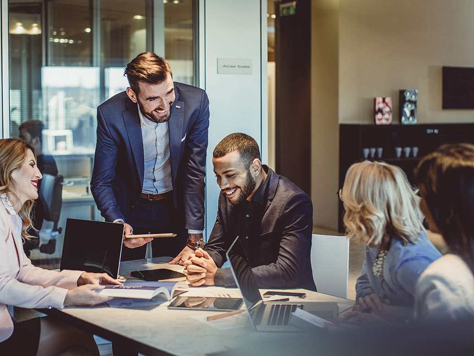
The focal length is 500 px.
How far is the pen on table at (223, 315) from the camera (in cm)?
164.6
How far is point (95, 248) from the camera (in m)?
2.125
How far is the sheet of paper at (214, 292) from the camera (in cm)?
193.4
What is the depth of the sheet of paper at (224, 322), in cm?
159.8
